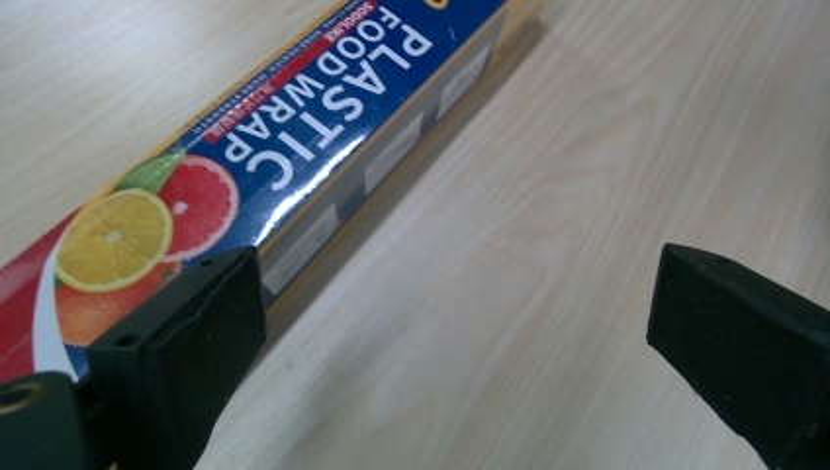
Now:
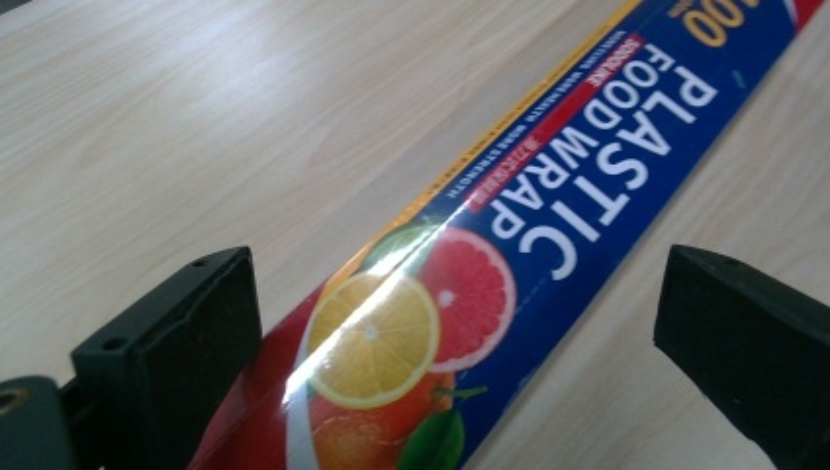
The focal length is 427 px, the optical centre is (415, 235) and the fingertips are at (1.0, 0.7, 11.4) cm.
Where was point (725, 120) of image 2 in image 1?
[435, 66]
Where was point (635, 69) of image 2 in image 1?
[366, 27]
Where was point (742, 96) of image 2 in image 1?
[454, 48]
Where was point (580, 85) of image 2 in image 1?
[317, 40]
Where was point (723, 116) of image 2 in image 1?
[435, 63]
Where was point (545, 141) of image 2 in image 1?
[279, 86]
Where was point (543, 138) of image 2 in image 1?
[278, 83]
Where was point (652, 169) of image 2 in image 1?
[368, 105]
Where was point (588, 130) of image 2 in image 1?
[318, 76]
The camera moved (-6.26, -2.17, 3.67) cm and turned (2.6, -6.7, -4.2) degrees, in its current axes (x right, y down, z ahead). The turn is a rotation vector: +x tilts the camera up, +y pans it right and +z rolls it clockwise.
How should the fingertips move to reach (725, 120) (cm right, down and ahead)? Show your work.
Same point in image 1: (435, 66)
Lens distortion: small
Corrected for the turn = (435, 66) rotated by (-2.6, 6.7, 4.2) degrees = (496, 90)
Parallax in x = 496 − 725 = -229 px
Pixels from centre = 496 − 415 = 81 px
Depth = (focal length × move right − pixels from centre × move ahead) ÷ parallax = (427 × (-6.26) − 81 × 3.67) ÷ (-229) = (-2673.02 − 297.27) ÷ (-229) = -2970.29 ÷ (-229) = 13.0 cm
Right of the camera ≈ 9.6 cm
Down from the camera ≈ -3.5 cm
From the fingertips = (right, down, depth) − fingertips = (9.6, -3.5, 13.0) − (1.0, 0.7, 11.4) = (8.6, -4.2, 1.6) cm
Between the fingers? no
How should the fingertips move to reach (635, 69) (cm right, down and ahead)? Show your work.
Same point in image 1: (366, 27)
Lens distortion: small
Corrected for the turn = (366, 27) rotated by (-2.6, 6.7, 4.2) degrees = (431, 50)
Parallax in x = 431 − 635 = -204 px
Pixels from centre = 431 − 415 = 16 px
Depth = (focal length × move right − pixels from centre × move ahead) ÷ parallax = (427 × (-6.26) − 16 × 3.67) ÷ (-204) = (-2673.02 − 58.72) ÷ (-204) = -2731.74 ÷ (-204) = 13.4 cm
Right of the camera = (x − centre x) × depth ÷ focal length = (635 − 415) × 13.4 ÷ 427 = 6.9 cm
Down from the camera = (y − centre y) × depth ÷ focal length = (69 − 235) × 13.4 ÷ 427 = -5.2 cm
From the fingertips = (right, down, depth) − fingertips = (6.9, -5.2, 13.4) − (1.0, 0.7, 11.4) = (5.9, -5.9, 2.0) cm
Between the fingers? no
